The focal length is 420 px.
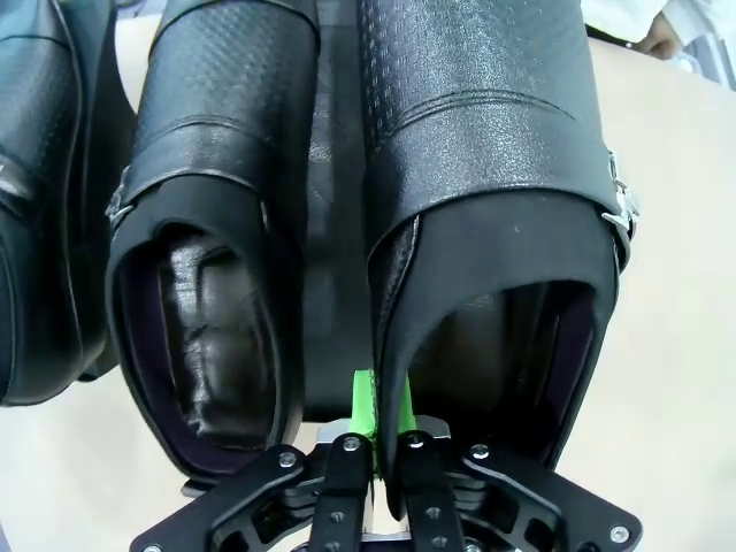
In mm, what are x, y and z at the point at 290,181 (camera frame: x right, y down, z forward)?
(-28, -35, 146)

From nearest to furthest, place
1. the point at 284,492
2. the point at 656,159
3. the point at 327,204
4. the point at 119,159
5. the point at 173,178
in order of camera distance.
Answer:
the point at 284,492
the point at 173,178
the point at 327,204
the point at 119,159
the point at 656,159

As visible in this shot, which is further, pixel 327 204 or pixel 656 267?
pixel 656 267

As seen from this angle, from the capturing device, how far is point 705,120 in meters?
0.311

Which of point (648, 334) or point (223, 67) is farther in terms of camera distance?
point (648, 334)

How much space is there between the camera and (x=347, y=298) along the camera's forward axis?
213 mm

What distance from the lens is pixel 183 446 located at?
6.04 inches

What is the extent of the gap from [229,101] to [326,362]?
5.52 inches

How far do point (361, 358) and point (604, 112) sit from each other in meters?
0.299

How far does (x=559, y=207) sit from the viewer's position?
0.084 meters

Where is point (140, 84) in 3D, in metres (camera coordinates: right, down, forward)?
(-0.193, -0.165, 0.289)

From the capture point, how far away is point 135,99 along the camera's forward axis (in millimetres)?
291

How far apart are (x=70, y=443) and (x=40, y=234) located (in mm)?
232

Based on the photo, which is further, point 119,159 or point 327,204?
point 119,159

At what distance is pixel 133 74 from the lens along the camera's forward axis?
0.289 metres

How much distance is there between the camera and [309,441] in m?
0.286

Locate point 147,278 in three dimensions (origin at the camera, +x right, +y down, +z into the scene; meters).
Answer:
(-0.091, 0.000, 0.156)

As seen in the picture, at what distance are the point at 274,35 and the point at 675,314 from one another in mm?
375

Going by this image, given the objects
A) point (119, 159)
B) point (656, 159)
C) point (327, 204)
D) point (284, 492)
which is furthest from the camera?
point (656, 159)

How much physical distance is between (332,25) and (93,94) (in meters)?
0.145

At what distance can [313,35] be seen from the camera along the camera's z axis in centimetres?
16.4

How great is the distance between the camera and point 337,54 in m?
0.195

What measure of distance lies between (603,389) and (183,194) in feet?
1.079
